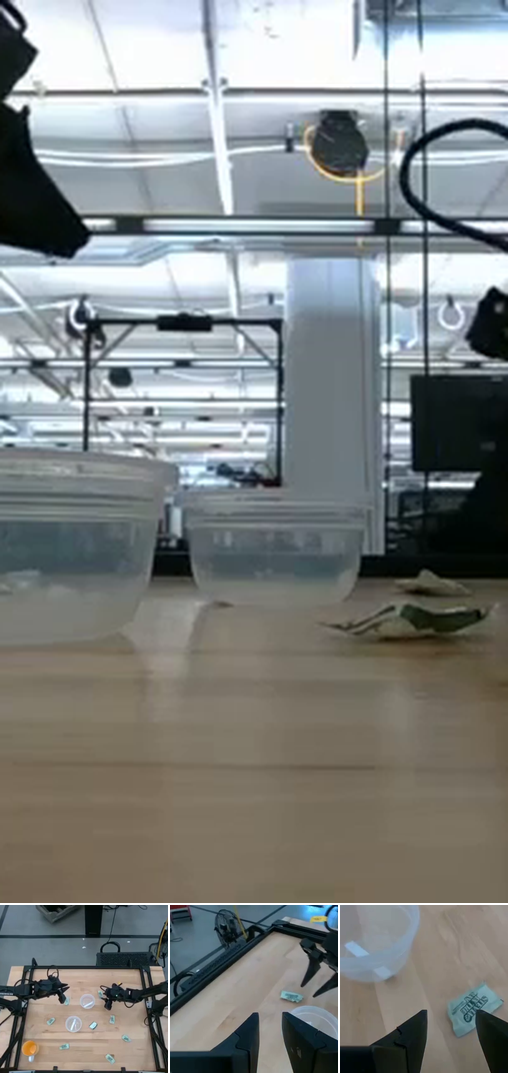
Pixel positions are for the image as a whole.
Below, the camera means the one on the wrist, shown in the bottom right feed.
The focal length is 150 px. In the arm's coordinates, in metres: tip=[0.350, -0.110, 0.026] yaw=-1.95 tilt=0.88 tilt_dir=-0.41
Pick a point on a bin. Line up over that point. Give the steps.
Bin: pixel (354, 940)
Where the gripper would land: (446, 1028)
Offset right in the image ≈ -0.110 m
Offset up in the image ≈ 0.106 m
Image right, in the arm's axes = (cos(yaw), sin(yaw)) = (cos(-1.95), sin(-1.95)) = (-0.370, -0.929)
Image up, in the arm's axes = (-sin(yaw), cos(yaw)) = (0.929, -0.370)
Move = offset right · image right + offset up · image up = -0.110 · (-0.370, -0.929) + 0.106 · (0.929, -0.370) = (0.139, 0.063) m
Goal = tip + move = (0.350, -0.110) + (0.139, 0.063) = (0.489, -0.047) m
Distance to move = √(0.139² + 0.063²) = 0.153 m
Lined up before the move (within 0.02 m)? 0.153 ≥ 0.02, so no
